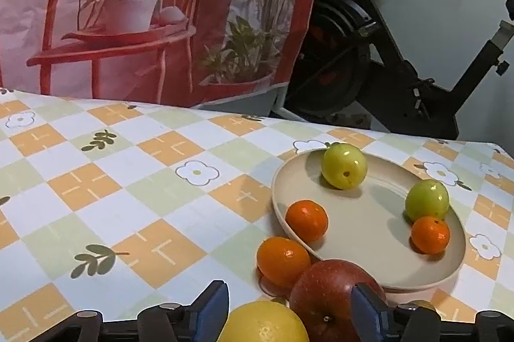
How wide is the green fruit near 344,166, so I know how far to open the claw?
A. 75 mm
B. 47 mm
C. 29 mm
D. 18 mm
B.
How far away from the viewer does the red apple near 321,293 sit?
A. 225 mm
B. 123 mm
A.
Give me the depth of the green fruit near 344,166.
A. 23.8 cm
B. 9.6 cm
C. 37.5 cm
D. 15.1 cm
C.
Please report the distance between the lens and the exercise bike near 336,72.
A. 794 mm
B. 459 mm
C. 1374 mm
C.
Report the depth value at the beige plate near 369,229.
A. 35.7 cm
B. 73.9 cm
A.
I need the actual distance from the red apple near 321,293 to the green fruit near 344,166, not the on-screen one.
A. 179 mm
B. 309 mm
A.
